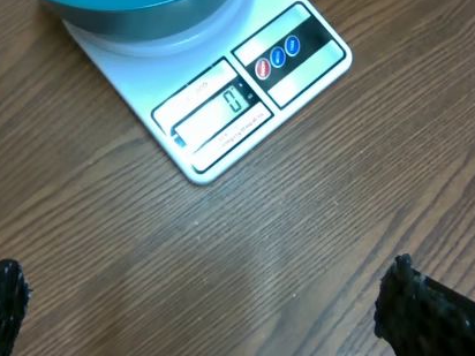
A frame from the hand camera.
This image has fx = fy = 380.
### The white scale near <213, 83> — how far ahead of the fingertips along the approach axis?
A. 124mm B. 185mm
B.

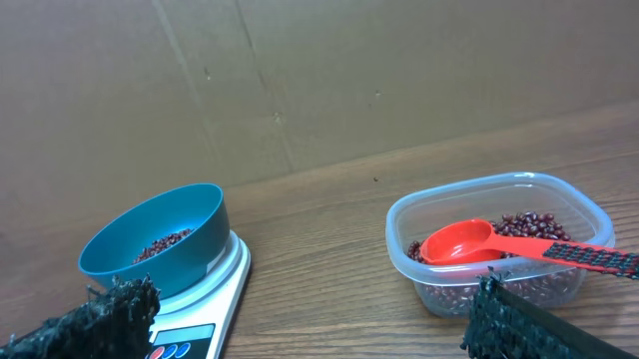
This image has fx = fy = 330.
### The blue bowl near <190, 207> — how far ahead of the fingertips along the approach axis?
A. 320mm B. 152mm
A.

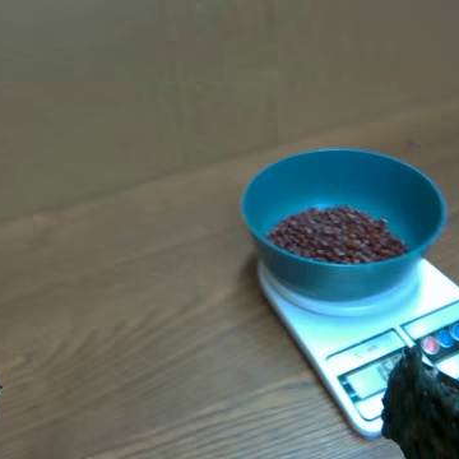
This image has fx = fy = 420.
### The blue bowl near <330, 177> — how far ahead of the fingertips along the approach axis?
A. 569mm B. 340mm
B.

